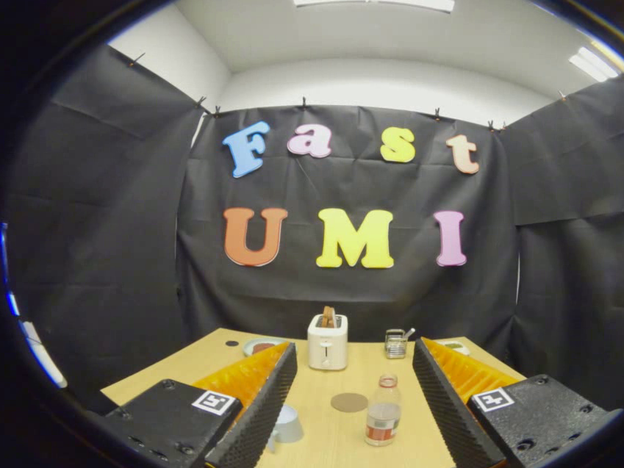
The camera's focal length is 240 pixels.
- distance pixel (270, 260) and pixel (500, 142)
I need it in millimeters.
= 1583
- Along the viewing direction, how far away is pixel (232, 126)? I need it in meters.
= 1.250
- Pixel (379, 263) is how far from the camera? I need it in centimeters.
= 102.5
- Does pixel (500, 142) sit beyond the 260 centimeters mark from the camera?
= No.
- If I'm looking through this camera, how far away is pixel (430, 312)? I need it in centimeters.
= 96.3
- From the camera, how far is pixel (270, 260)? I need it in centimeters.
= 107.1
